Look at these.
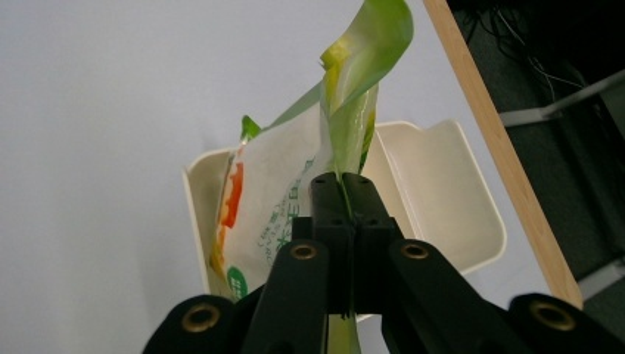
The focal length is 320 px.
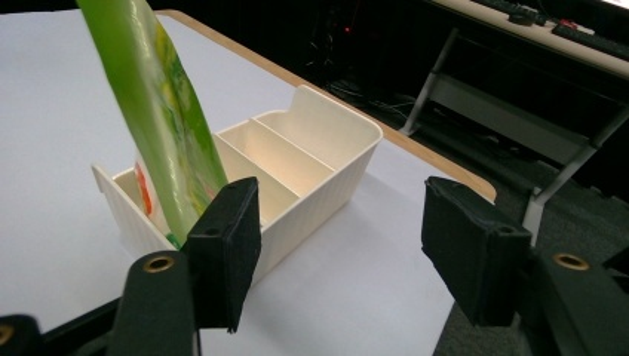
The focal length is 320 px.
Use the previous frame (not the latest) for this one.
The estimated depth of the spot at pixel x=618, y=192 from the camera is 167.0 cm.
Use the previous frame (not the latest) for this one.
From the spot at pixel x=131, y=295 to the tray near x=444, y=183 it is 28.5 cm.
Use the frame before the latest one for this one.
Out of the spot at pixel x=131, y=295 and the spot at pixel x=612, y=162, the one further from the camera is the spot at pixel x=612, y=162.
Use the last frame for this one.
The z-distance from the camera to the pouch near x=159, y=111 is 14.0 cm.
